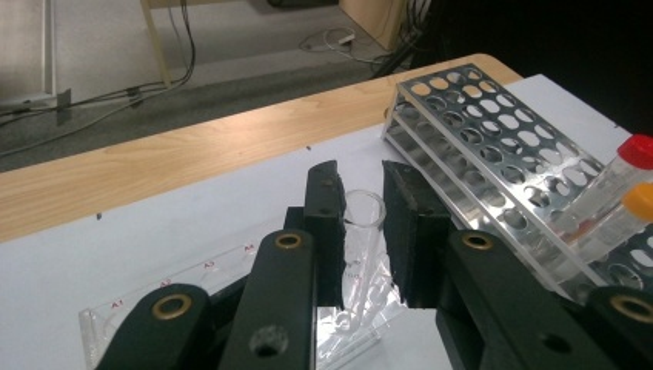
Now determine: the spot at pixel (618, 42) or the spot at pixel (31, 84), which is farther from the camera?
Answer: The spot at pixel (31, 84)
Now determine: the spot at pixel (572, 285) or the spot at pixel (370, 94), which is farther from the camera?
Answer: The spot at pixel (370, 94)
Now determine: the spot at pixel (59, 173) or the spot at pixel (616, 31), which is farther from the camera?
Answer: The spot at pixel (616, 31)
From where this photo was taken, how far away is the spot at pixel (602, 242)? [mm] A rough figure will do.
Answer: About 209 millimetres
